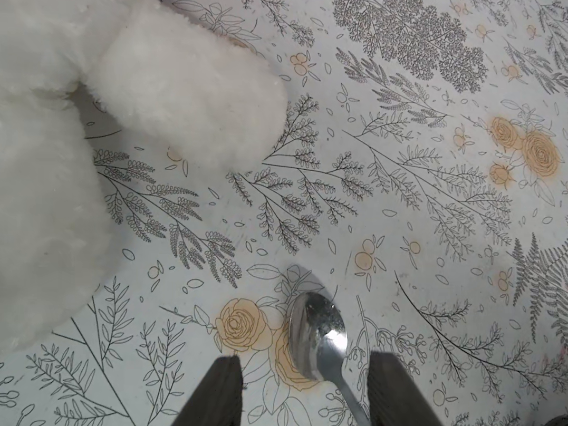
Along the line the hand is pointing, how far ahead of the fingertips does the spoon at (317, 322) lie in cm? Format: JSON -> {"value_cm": 7.9}
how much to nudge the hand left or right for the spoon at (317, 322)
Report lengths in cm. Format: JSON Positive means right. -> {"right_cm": 0.9}
